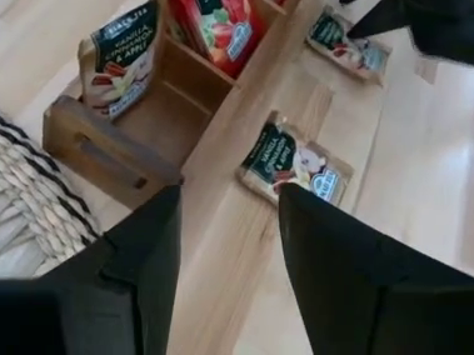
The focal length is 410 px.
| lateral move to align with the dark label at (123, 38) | 1.8 in left |
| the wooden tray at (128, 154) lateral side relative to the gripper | left |
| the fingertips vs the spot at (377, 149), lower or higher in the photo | lower |
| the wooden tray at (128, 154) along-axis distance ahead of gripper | 2.8 in |
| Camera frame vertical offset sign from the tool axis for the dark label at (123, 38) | up |
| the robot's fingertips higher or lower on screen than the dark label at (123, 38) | lower |
